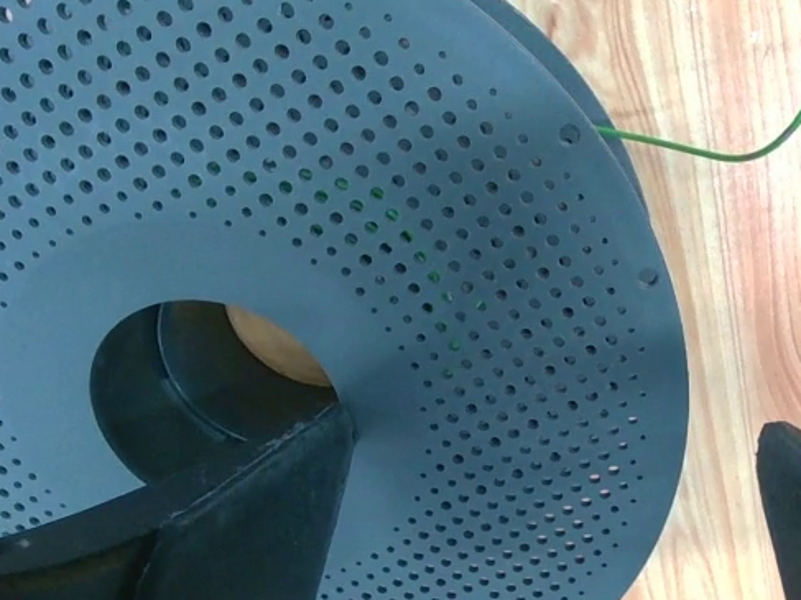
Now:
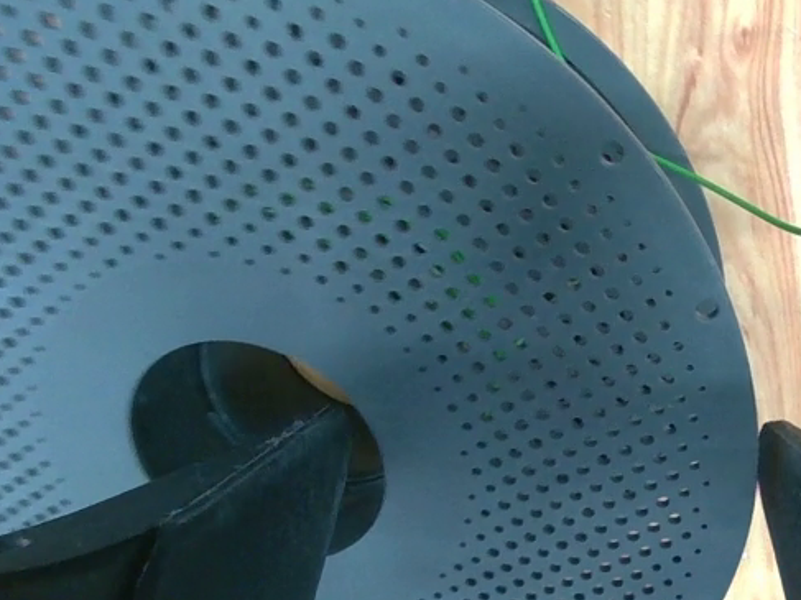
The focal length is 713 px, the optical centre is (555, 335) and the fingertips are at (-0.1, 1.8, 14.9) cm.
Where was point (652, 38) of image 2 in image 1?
out of view
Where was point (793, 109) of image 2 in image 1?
[648, 43]
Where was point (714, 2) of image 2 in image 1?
out of view
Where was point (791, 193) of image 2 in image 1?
[657, 122]
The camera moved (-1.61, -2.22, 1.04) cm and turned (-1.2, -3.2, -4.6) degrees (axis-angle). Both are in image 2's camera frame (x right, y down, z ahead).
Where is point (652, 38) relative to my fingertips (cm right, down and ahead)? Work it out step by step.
Same point in image 1: out of view, so can't triangulate
Estimated depth ~ 16.0 cm
Right of the camera = (x - centre x) * depth / focal length = (652 - 555) * 16.0 / 713 = 2.2 cm
Down from the camera = (y - centre y) * depth / focal length = (38 - 335) * 16.0 / 713 = -6.7 cm
From the fingertips = (right, down, depth) - fingertips = (2.2, -6.7, 16.0) - (-0.1, 1.8, 14.9) = (2.3, -8.5, 1.1) cm
Between the fingers? no
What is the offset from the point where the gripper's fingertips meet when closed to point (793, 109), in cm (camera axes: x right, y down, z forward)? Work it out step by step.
Same point in image 1: (648, 43)
Lens distortion: small
Corrected for the turn = (648, 43) rotated by (1.2, 3.2, 4.6) degrees = (714, 33)
Parallax in x = 714 - 793 = -79 px
Pixels from centre = 714 - 555 = 159 px
Depth = (focal length * move right - pixels from centre * move ahead) / parallax = (713 * (-1.61) - 159 * 1.04) / (-79) = (-1147.93 - 165.36) / (-79) = -1313.29 / (-79) = 16.6 cm
Right of the camera = (x - centre x) * depth / focal length = (793 - 555) * 16.6 / 713 = 5.5 cm
Down from the camera = (y - centre y) * depth / focal length = (109 - 335) * 16.6 / 713 = -5.3 cm
From the fingertips = (right, down, depth) - fingertips = (5.5, -5.3, 16.6) - (-0.1, 1.8, 14.9) = (5.6, -7.1, 1.7) cm
Between the fingers? no
